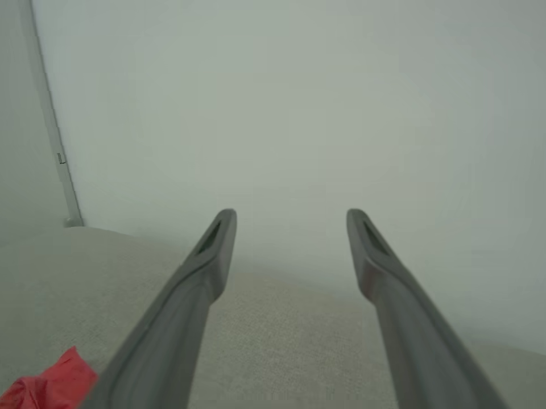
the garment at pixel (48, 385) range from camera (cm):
27.3
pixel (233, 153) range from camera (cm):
66.2
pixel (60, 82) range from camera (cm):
86.2
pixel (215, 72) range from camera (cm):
61.8
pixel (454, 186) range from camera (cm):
47.7
